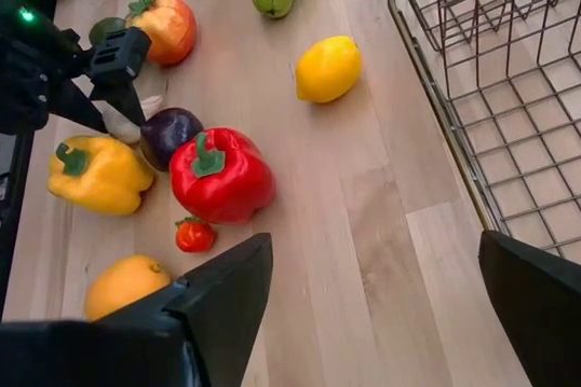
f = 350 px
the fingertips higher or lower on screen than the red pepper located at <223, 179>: lower
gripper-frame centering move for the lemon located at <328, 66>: 2.0 cm left, then 5.3 cm up
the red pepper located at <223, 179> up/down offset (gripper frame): 3.0 cm down
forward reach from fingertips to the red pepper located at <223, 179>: 16.4 cm
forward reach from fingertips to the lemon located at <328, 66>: 23.9 cm
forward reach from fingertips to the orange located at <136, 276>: 16.2 cm
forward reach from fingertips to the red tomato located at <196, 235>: 19.1 cm
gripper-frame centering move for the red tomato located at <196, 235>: 14.2 cm left, then 9.2 cm down
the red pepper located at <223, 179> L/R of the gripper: left
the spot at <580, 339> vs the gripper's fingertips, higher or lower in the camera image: lower
